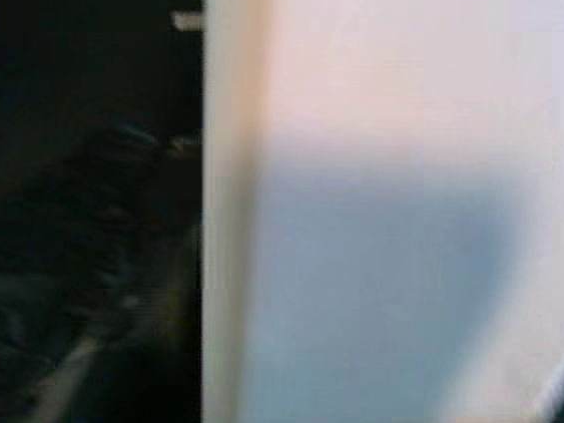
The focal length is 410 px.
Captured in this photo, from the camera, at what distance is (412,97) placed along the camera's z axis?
0.211ft

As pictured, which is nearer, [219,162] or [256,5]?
[256,5]

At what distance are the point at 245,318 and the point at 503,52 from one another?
0.066m

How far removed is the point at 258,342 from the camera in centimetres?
7.4

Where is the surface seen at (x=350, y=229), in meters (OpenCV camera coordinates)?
(0.010, 0.003, 0.060)

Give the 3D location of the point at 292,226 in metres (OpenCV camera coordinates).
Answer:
(0.002, 0.002, 0.061)

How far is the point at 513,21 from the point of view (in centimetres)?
5.9

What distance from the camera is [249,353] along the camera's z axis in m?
0.076

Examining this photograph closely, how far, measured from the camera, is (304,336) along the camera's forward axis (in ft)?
0.231

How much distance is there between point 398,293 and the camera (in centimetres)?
6.5

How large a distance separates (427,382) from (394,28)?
0.199 ft

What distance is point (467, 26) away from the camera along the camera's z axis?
0.064 meters

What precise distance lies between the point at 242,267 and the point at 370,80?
3.6 centimetres

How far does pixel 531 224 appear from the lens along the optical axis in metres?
0.064

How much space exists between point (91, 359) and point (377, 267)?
0.067 metres

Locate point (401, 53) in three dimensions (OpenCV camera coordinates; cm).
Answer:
(1.9, -2.5, 6.2)

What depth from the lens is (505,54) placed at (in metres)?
0.069

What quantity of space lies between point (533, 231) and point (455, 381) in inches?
1.21

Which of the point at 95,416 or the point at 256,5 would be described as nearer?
the point at 256,5

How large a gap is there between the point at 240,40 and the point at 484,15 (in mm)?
35
